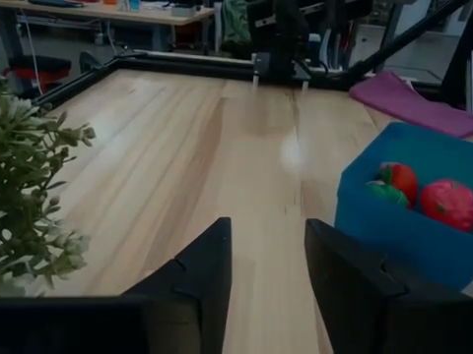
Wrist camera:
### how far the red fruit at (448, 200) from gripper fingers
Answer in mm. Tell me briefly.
My estimate: 215 mm.

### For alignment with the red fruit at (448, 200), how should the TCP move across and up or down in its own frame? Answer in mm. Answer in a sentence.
Move 158 mm right and 46 mm down.

